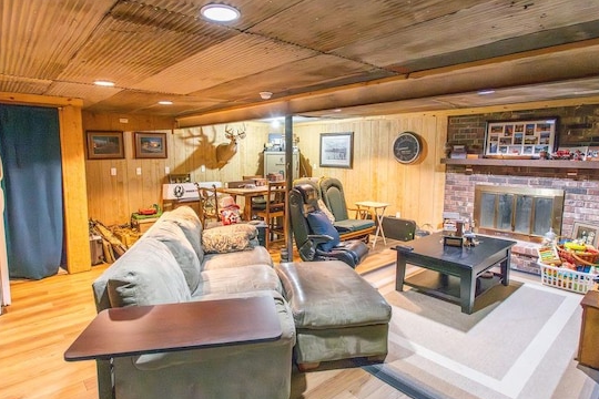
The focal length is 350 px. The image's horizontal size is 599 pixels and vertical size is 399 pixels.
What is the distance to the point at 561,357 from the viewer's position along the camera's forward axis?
259 centimetres

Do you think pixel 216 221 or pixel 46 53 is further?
pixel 216 221

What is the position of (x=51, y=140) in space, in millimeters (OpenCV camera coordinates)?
(-2848, -683, 3921)

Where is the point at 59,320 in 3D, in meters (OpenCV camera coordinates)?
(-2.11, 1.06, 3.06)

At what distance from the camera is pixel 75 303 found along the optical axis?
3394mm

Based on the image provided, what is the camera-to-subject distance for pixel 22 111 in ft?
12.2

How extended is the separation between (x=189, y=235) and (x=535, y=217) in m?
4.25

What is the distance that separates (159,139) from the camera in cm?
583

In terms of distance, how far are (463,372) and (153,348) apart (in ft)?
6.78

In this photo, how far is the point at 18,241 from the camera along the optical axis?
383 centimetres

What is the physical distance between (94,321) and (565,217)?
498cm

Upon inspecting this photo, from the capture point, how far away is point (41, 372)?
235cm

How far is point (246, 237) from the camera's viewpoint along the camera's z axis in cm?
358

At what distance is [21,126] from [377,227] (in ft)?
16.2

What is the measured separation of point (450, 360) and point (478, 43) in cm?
209

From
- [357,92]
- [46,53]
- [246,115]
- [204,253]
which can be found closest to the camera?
[46,53]

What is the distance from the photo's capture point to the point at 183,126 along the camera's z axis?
559 centimetres

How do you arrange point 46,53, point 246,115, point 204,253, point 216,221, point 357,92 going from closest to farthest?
point 46,53
point 357,92
point 204,253
point 246,115
point 216,221

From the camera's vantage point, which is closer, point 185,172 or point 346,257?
point 346,257

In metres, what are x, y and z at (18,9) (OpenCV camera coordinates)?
(-1.17, -0.79, 1.40)

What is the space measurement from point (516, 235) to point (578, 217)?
709 millimetres

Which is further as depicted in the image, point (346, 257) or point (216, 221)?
point (216, 221)

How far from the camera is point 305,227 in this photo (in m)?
3.93
